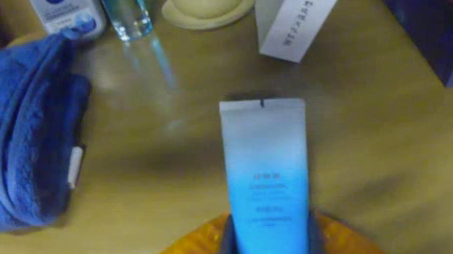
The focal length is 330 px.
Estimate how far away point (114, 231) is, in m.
0.156
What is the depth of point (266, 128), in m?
0.140
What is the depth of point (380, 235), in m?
0.149
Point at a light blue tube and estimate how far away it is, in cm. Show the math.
Location: (265, 135)
Edge pixels: (229, 203), (307, 200)
Apparent size = √((307 - 229)² + (203 - 200)²) = 78 px
Actual size ≈ 3.5 cm
Distance = focal length · actual size / apparent size = 330 · 3.5 / 78 = 14.8 cm
